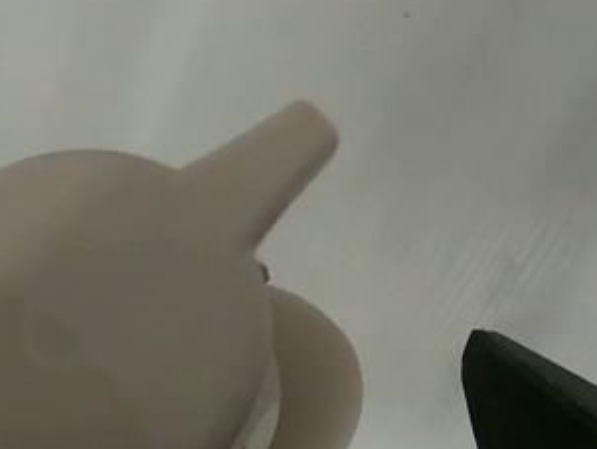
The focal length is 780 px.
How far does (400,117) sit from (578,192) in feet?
0.32

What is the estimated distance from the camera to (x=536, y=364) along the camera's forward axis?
0.405 feet

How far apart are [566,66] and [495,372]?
0.25 meters

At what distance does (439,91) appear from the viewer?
385 mm

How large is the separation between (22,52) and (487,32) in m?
0.38

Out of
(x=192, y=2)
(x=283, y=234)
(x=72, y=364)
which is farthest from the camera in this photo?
(x=192, y=2)

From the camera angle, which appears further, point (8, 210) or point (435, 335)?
point (435, 335)

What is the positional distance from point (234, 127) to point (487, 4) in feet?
0.53

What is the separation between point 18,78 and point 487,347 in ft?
1.77

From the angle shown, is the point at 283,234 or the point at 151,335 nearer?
the point at 151,335

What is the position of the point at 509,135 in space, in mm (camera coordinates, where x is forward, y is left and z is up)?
(363, -96, 41)

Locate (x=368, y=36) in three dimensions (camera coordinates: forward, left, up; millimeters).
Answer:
(412, -36, 98)

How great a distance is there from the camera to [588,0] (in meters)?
0.35

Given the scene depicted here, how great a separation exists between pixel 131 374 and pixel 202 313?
0.035ft

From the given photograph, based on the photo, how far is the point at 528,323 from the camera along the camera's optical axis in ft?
1.15

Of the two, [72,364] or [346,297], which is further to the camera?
[346,297]

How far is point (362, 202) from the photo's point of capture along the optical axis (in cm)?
40.5

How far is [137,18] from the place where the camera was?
1.705ft

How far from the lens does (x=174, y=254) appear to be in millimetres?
89

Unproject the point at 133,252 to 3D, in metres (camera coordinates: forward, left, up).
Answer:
(0.087, 0.019, -0.003)

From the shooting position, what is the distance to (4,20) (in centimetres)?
61.3

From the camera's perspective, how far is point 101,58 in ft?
1.77

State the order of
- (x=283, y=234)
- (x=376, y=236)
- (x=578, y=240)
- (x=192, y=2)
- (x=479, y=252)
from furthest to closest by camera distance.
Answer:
(x=192, y=2), (x=283, y=234), (x=376, y=236), (x=479, y=252), (x=578, y=240)
